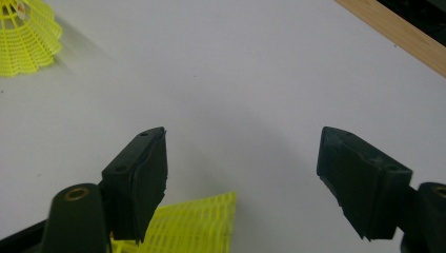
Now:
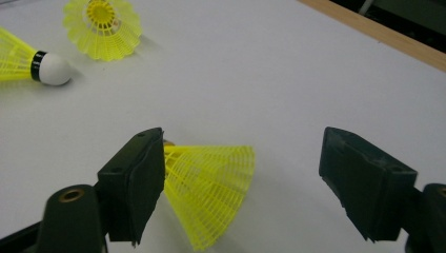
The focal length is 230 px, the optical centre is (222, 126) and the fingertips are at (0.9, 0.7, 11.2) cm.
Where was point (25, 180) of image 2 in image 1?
out of view
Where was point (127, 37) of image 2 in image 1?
[43, 35]
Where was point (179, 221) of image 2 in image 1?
out of view
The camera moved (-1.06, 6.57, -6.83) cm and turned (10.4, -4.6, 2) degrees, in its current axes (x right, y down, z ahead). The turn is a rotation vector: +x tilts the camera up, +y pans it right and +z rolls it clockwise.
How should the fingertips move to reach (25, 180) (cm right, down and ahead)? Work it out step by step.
Match in image 1: out of view, so can't triangulate
Estimated depth ≈ 15.5 cm
Right of the camera = (x - centre x) · depth / focal length = (25 - 222) · 15.5 / 230 = -13.3 cm
Down from the camera = (y - centre y) · depth / focal length = (180 - 126) · 15.5 / 230 = 3.6 cm
From the fingertips = (right, down, depth) - fingertips = (-13.3, 3.6, 15.5) - (0.9, 0.7, 11.2) = (-14.2, 2.9, 4.3) cm
Between the fingers? no
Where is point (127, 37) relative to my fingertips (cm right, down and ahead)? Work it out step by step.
Match in image 1: (43, 35)
Lens distortion: small
With the camera's turn undone = (43, 35) rotated by (-10.4, 4.6, -2) degrees = (77, 89)
Shift in y = 89 - 37 = 52 px
Pixels from centre = 89 - 126 = -37 px
Depth = (focal length · move down - pixels from centre · move ahead) / shift = (230 · 6.57 - (-37) · (-6.83)) / 52 = (1511.1 - 252.71) / 52 = 1258.39 / 52 = 24.2 cm
Right of the camera = (x - centre x) · depth / focal length = (127 - 222) · 24.2 / 230 = -10.0 cm
Down from the camera = (y - centre y) · depth / focal length = (37 - 126) · 24.2 / 230 = -9.4 cm
From the fingertips = (right, down, depth) - fingertips = (-10.0, -9.4, 24.2) - (0.9, 0.7, 11.2) = (-10.9, -10.1, 13.0) cm
Between the fingers? no
